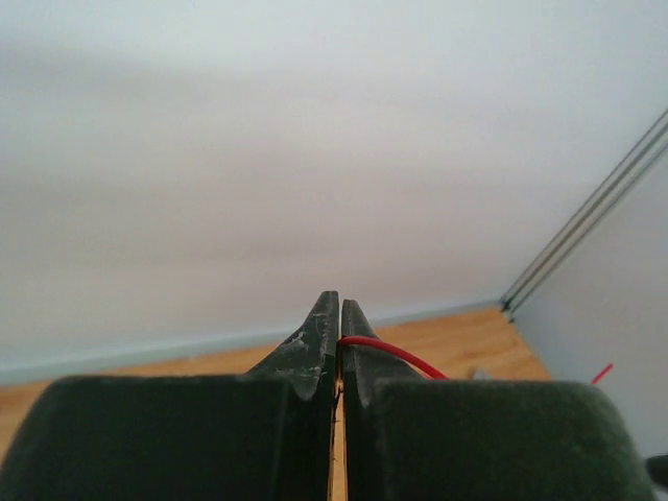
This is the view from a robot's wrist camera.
Tell me the distance from the viewpoint to the point at (185, 132). 0.367 m
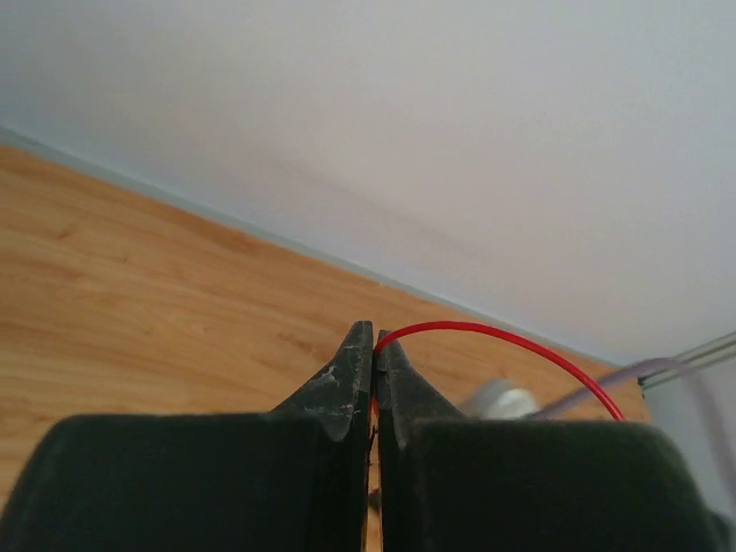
Tell me the distance from the viewpoint to the point at (389, 67). 0.436 m
